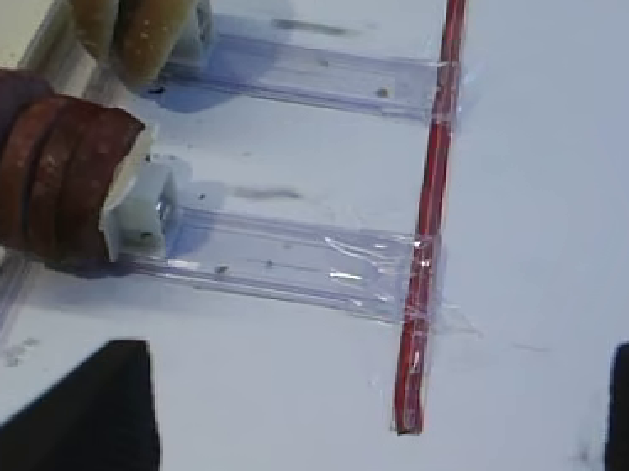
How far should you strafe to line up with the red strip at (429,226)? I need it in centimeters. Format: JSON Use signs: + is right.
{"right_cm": 2.3}

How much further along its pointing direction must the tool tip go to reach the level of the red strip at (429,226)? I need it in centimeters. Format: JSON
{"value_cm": 23.6}

